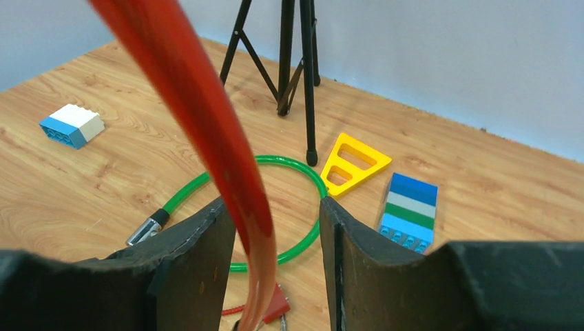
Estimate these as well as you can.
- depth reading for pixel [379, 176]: 0.466 m.
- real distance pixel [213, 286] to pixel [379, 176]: 0.401 m.
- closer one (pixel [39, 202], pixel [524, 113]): Pixel [39, 202].
